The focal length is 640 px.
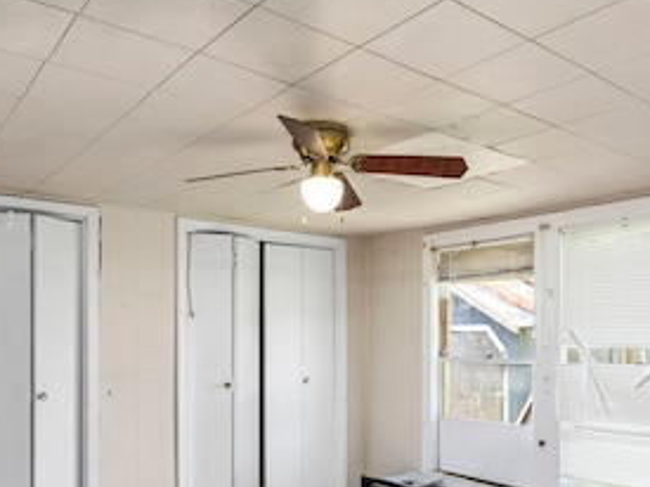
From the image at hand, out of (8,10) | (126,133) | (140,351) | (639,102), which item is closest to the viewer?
(8,10)

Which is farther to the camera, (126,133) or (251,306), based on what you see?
(251,306)

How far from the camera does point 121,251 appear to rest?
176 inches

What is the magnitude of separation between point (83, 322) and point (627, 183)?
3430 mm

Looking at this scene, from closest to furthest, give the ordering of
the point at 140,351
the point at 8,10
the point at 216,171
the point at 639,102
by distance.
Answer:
1. the point at 8,10
2. the point at 639,102
3. the point at 216,171
4. the point at 140,351

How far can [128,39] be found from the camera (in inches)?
79.8

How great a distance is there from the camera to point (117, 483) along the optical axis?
4.22m

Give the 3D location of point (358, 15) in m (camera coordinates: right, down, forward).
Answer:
(0.09, -0.60, 1.84)

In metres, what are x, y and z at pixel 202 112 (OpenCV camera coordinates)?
(-0.47, -0.49, 2.62)

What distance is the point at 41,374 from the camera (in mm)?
4029

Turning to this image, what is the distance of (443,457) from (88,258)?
2.98 meters

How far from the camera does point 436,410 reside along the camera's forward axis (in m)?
4.97

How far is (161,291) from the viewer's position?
4.63m

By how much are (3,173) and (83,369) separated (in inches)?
52.4

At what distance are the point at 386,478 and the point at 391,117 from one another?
3238mm

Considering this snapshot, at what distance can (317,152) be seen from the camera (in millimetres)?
2499

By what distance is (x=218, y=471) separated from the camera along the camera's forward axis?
4.66 m

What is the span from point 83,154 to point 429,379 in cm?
305

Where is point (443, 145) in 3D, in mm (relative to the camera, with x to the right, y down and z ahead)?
(535, -421, 2966)

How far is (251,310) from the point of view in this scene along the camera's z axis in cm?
508

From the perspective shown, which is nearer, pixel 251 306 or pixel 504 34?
pixel 504 34

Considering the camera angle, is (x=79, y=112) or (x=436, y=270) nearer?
(x=79, y=112)

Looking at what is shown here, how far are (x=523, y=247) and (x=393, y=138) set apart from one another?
203cm
